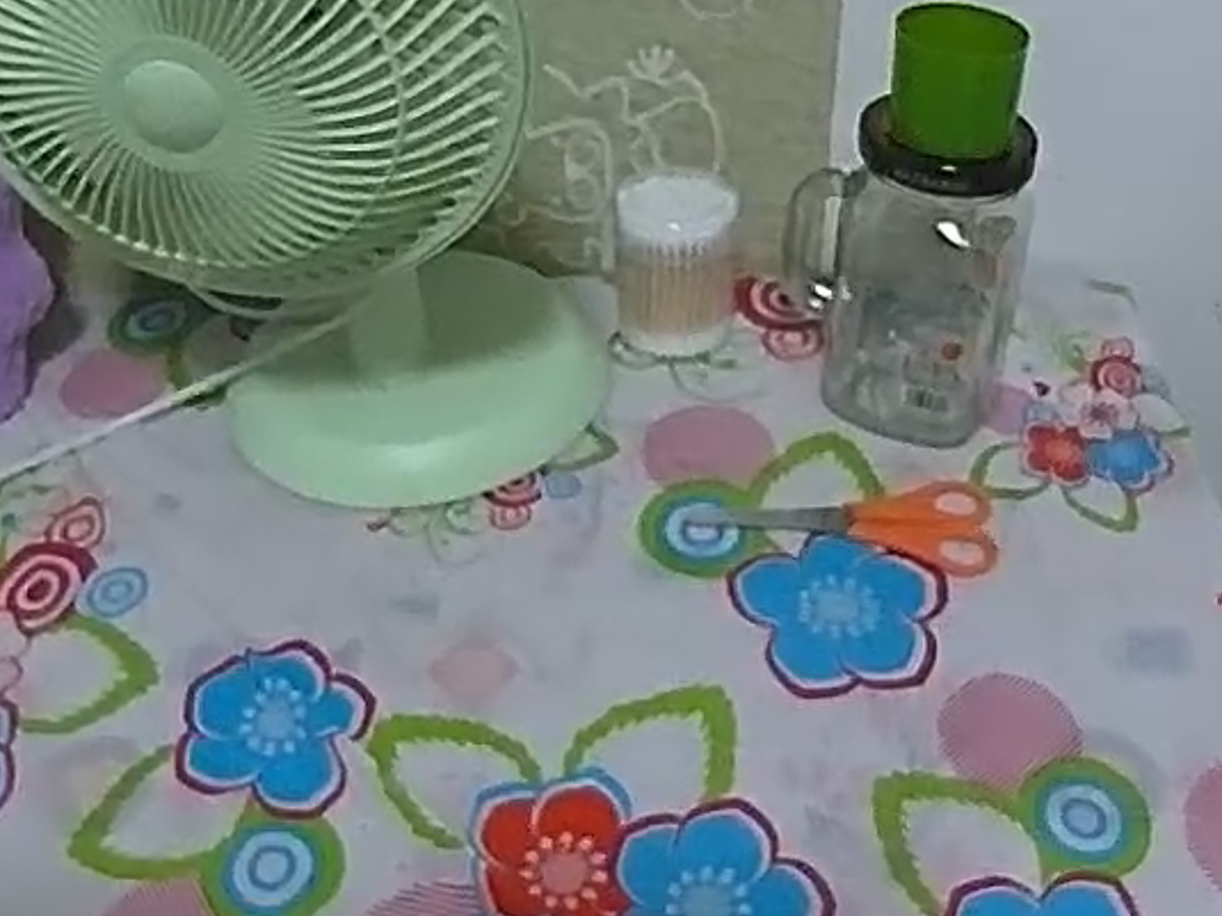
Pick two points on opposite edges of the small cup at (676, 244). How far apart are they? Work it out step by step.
Actual size: about 8.6 cm
Edges: (676, 172), (676, 355)
Size in the image = 355 - 172 = 183 px
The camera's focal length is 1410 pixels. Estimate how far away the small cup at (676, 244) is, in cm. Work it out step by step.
Distance = focal length * actual size / size in the image = 1410 * 8.6 / 183 = 66.3 cm
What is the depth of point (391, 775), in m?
0.492
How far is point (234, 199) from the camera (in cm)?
44.0
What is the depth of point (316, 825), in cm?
47.8
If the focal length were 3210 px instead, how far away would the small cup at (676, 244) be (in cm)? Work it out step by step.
Distance = focal length * actual size / size in the image = 3210 * 8.6 / 183 = 150.9 cm
